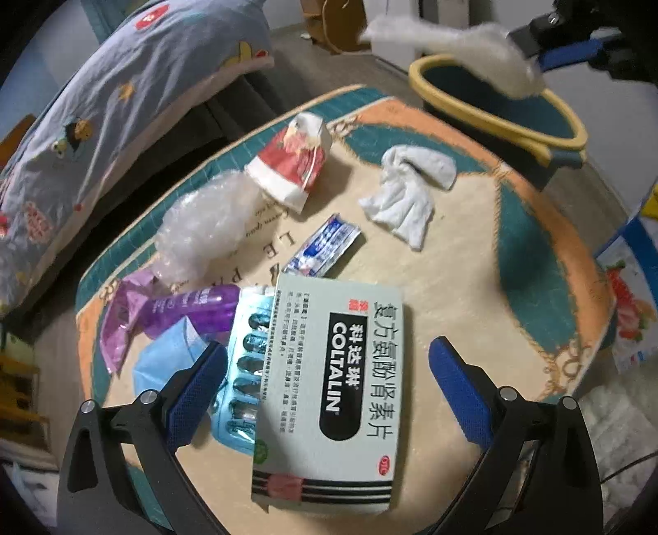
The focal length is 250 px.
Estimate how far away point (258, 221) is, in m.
0.205
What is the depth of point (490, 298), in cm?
14.1
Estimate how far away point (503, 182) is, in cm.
17.3
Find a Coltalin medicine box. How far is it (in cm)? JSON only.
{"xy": [333, 378], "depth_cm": 11.4}
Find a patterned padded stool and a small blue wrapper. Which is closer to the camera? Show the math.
Patterned padded stool: pixel (534, 268), depth ≈ 14.0 cm
Small blue wrapper: pixel (324, 246), depth ≈ 17.1 cm
Comparison: 14.0 < 17.1
Closer to the camera: patterned padded stool
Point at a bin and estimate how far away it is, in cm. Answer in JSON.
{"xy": [493, 119], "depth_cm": 17.0}
